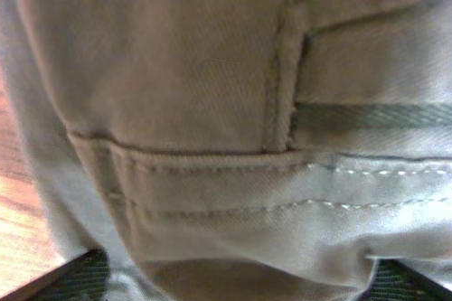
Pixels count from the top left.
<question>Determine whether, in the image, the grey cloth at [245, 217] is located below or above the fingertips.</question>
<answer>above</answer>
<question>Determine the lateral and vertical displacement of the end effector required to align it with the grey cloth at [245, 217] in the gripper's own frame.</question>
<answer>right: 0.002 metres; up: 0.029 metres</answer>
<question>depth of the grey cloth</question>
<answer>around 0.072 metres</answer>
